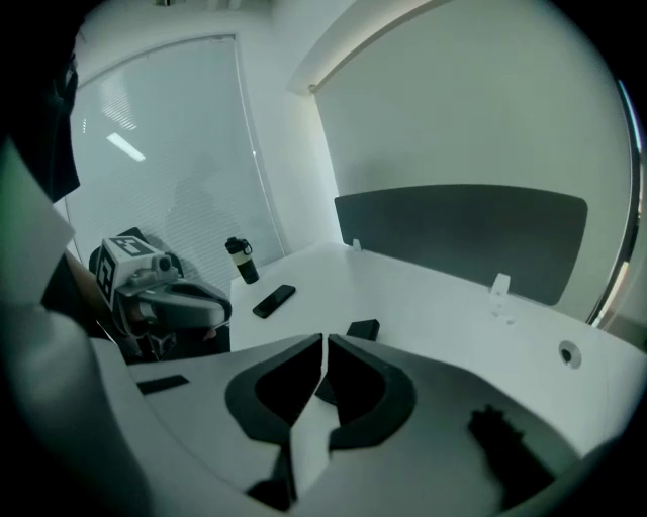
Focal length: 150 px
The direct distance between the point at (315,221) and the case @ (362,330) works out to 0.75m.
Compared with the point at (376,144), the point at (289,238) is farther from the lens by 0.34m.
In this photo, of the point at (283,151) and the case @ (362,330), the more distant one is the point at (283,151).
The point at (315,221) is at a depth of 0.92m.
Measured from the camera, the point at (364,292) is 0.42m away.
